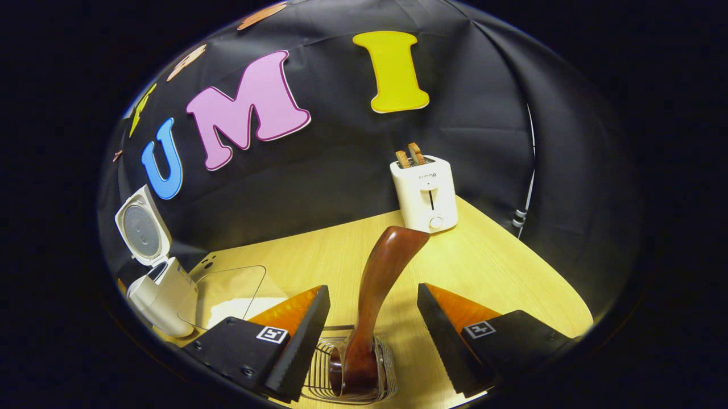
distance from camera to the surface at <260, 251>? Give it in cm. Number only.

55.5

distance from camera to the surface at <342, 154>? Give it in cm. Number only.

46.2

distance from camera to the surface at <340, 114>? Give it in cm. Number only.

39.0

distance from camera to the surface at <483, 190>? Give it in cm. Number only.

49.2

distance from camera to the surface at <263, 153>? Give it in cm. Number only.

41.8

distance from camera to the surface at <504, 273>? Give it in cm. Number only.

22.5

